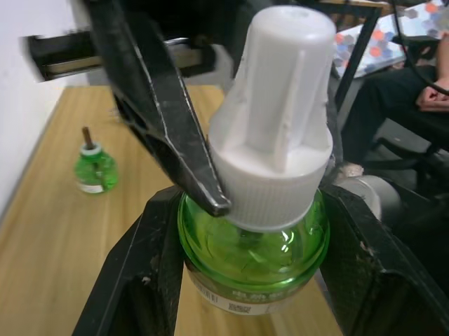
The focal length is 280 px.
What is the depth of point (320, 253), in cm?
7.1
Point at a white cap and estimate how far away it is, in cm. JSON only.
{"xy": [274, 140], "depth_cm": 5.5}
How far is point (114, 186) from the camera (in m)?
0.322
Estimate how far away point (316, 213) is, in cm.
7.3
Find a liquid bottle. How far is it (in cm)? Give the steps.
Position in the image: (95, 169)
Edges: (78, 160), (114, 160)
Apparent size = 114 − 78 = 36 px
Physical size ≈ 3.6 cm
Depth = focal length × physical size / apparent size = 280 × 3.6 / 36 = 28.0 cm
